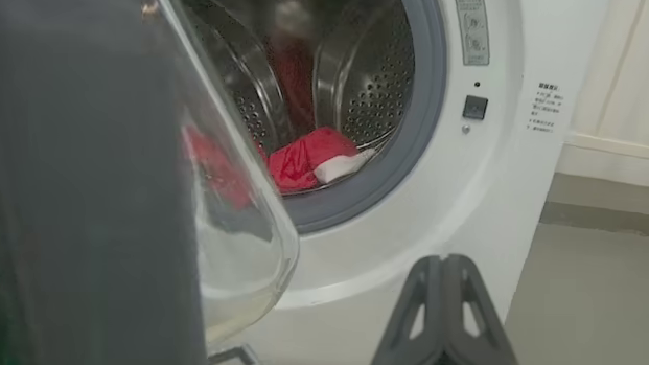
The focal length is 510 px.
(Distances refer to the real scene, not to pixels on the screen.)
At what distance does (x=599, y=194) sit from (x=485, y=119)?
3.968 feet

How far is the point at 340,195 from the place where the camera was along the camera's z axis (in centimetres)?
53.2

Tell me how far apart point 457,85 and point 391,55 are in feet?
1.152

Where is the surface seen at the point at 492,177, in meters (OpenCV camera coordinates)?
(0.166, -0.005, 0.488)

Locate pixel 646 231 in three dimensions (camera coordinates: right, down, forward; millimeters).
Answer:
(966, 144, 1373)

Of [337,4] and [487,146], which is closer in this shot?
[487,146]

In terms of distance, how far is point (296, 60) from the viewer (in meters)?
0.815

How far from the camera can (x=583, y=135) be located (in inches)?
57.28

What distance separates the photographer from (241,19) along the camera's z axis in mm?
814

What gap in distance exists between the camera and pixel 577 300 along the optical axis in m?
1.022

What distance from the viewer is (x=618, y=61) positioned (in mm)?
1385

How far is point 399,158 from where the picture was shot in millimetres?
501

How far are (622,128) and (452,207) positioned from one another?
125.3 centimetres

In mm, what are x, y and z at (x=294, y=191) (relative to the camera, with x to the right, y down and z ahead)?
(-30, 12, 573)

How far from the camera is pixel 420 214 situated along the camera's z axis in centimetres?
52.3

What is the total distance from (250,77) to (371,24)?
0.203m

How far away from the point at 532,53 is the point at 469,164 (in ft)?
0.400

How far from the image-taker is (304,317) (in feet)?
1.823

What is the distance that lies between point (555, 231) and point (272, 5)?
3.218ft
